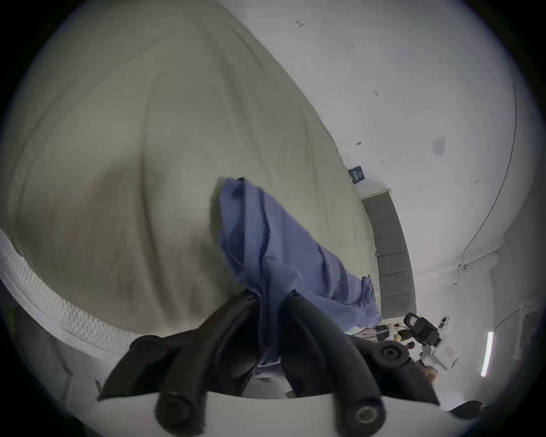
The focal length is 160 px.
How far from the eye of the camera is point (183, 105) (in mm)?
122

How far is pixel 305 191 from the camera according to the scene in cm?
30.3

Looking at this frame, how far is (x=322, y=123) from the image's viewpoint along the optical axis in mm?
907

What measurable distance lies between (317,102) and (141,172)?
1.163 metres

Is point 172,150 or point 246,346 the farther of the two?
point 172,150

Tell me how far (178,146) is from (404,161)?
1.655m

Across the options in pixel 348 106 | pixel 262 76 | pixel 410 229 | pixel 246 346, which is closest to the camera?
pixel 246 346

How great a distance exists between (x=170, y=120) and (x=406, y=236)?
2.899m

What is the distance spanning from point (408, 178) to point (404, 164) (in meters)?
0.199

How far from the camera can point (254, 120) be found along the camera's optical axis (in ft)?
0.725

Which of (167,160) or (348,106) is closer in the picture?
(167,160)

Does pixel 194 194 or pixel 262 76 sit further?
pixel 262 76

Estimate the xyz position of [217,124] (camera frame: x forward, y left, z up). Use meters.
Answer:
(0.158, 0.064, 0.109)

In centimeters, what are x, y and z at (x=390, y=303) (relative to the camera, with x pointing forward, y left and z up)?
(82.7, -81.1, -58.3)

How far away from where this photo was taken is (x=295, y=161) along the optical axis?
0.304 metres

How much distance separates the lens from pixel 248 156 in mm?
190

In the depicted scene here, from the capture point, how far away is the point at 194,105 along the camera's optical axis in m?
0.134

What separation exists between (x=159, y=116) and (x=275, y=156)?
0.176 meters

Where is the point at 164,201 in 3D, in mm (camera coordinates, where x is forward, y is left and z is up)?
(100, 79, 13)

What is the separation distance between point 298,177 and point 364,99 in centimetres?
104.8

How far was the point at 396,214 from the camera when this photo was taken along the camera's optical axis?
114.8cm

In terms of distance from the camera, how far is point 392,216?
1162 mm

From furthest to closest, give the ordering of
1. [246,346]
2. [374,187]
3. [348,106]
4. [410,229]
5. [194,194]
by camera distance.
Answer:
[410,229]
[374,187]
[348,106]
[194,194]
[246,346]
